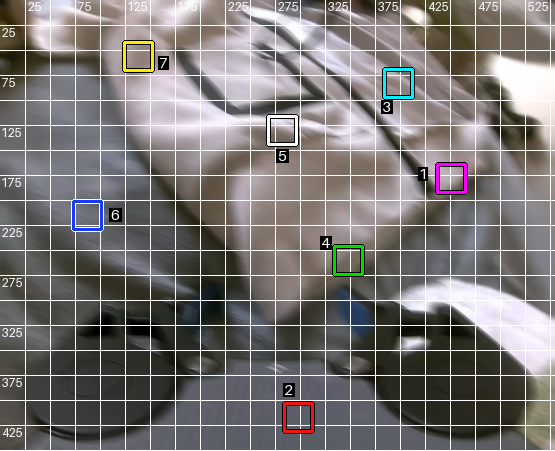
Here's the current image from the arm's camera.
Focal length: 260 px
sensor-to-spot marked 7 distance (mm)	165
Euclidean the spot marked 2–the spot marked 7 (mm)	255
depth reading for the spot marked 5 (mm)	169
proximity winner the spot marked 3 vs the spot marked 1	spot marked 1
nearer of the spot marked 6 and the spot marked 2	spot marked 2
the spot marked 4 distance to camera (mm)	170
